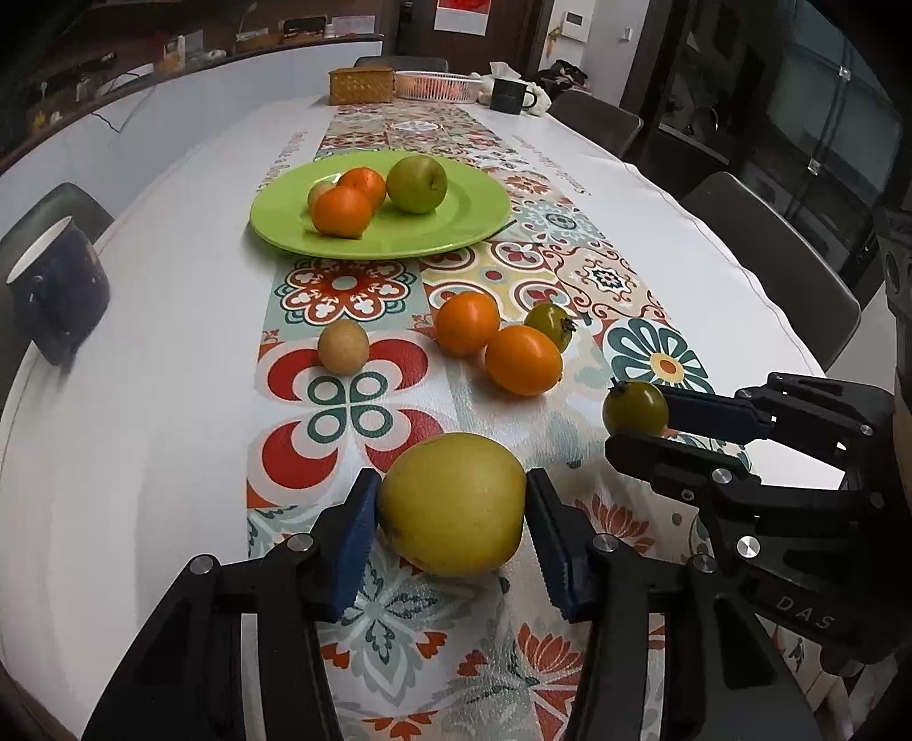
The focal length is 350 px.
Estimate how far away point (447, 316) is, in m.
0.167
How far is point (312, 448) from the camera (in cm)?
14.5
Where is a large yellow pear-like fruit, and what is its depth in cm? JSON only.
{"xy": [451, 503], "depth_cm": 9.7}
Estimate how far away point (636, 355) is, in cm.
20.7
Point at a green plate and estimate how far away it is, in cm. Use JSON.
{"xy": [473, 212], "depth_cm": 25.9}
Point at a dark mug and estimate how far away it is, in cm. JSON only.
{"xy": [508, 96], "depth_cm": 65.1}
